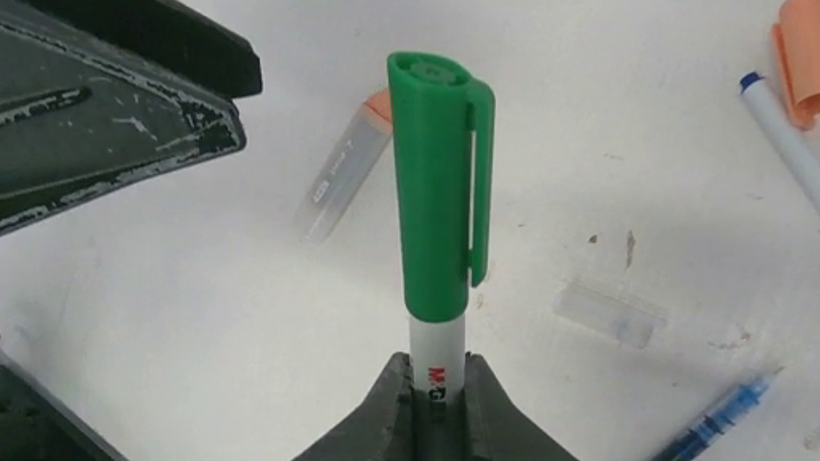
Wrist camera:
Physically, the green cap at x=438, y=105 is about 0.041 m in length.
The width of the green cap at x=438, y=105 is 0.014 m.
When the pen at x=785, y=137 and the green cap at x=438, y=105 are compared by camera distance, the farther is the pen.
